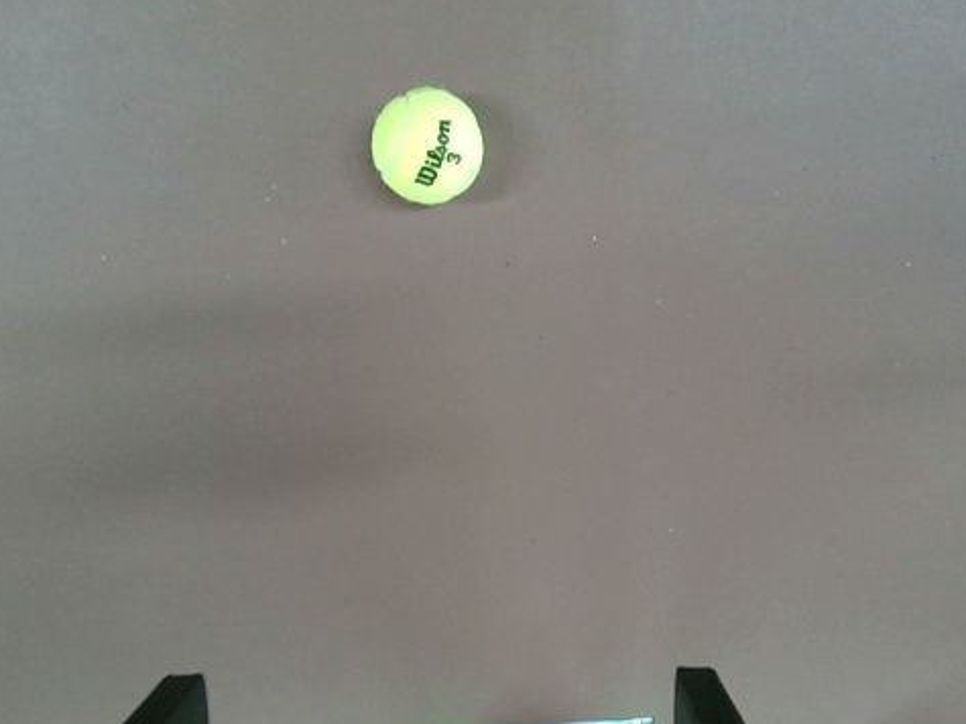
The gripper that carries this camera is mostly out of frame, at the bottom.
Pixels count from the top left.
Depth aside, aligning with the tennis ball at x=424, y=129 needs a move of 0.032 m to the left and 0.187 m up.
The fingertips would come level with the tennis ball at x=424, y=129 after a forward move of 0.307 m.
